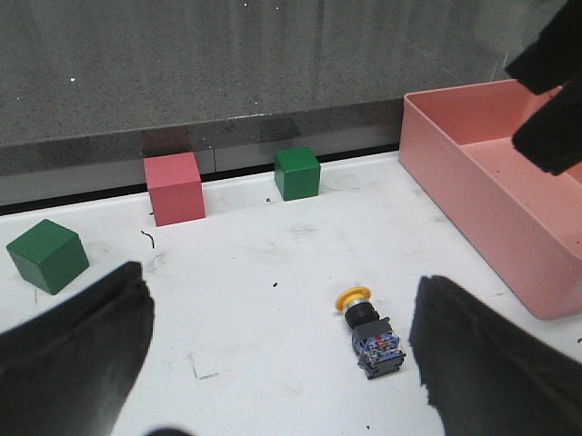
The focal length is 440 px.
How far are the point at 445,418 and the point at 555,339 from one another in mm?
420

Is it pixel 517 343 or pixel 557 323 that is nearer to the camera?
pixel 517 343

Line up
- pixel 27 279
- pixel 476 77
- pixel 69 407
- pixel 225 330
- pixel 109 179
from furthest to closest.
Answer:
pixel 476 77 → pixel 109 179 → pixel 27 279 → pixel 225 330 → pixel 69 407

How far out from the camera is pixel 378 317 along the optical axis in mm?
430

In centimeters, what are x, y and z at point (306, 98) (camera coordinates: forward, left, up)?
(59.9, -1.9, 13.3)

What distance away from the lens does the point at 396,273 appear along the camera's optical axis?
0.497 meters

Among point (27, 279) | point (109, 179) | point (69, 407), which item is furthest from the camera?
point (109, 179)

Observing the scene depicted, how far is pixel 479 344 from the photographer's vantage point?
84 mm

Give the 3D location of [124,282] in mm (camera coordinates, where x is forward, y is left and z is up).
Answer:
(96, 36, -18)

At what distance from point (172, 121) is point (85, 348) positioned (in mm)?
488

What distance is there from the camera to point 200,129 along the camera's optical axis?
0.549m

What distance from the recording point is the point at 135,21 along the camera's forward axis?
787 mm

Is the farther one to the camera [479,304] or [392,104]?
[392,104]

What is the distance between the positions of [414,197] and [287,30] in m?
0.388

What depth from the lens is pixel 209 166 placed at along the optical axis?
0.598 metres

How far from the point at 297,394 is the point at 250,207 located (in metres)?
0.247

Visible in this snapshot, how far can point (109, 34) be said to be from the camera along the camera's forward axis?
0.740 meters

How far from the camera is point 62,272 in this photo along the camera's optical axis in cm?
45.7

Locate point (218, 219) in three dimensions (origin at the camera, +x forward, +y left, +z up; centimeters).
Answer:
(55.1, 9.0, -2.7)

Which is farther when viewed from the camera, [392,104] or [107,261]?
[392,104]

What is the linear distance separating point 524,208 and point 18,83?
633mm

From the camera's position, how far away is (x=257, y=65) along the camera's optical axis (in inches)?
26.36

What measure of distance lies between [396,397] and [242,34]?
60.9 cm
